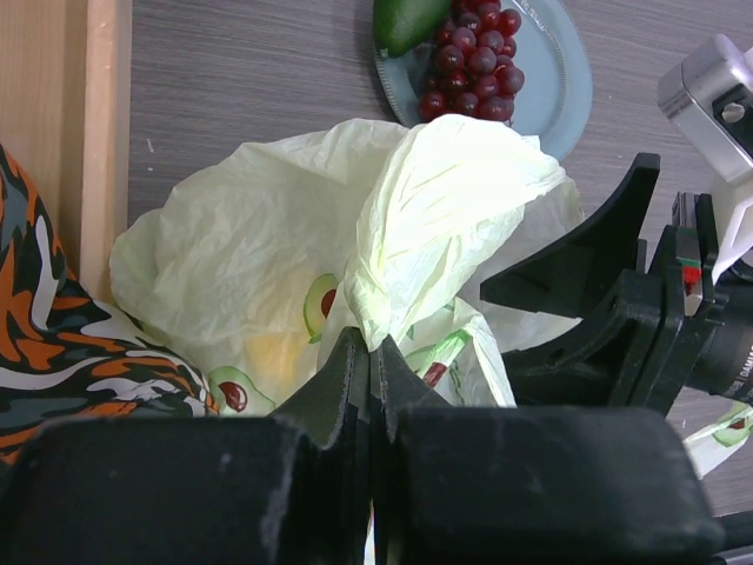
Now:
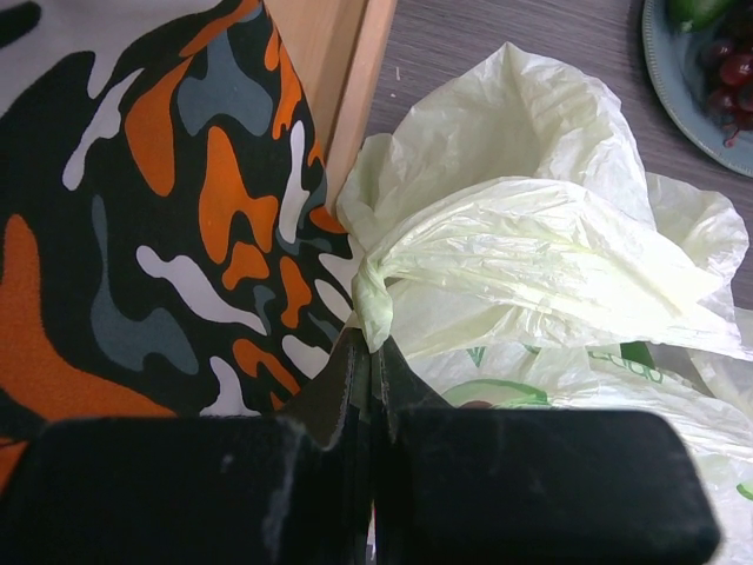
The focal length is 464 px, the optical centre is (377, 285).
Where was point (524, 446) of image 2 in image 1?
on the gripper
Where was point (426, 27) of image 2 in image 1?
[169, 92]
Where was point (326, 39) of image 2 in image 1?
[57, 123]
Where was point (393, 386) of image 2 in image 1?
on the gripper
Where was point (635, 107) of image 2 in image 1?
hidden
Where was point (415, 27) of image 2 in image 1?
[158, 94]
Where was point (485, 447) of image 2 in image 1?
on the gripper
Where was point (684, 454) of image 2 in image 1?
on the gripper
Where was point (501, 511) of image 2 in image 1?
on the gripper
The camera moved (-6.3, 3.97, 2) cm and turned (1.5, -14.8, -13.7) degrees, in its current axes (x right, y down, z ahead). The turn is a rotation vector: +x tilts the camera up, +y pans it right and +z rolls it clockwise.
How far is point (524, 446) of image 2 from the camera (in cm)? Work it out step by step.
Match in image 1: it moves with the camera, so can't triangulate
Depth by eye ≈ 3.2 cm
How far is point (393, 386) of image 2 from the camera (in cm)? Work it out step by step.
Match in image 1: it moves with the camera, so can't triangulate
Depth by eye ≈ 9.5 cm
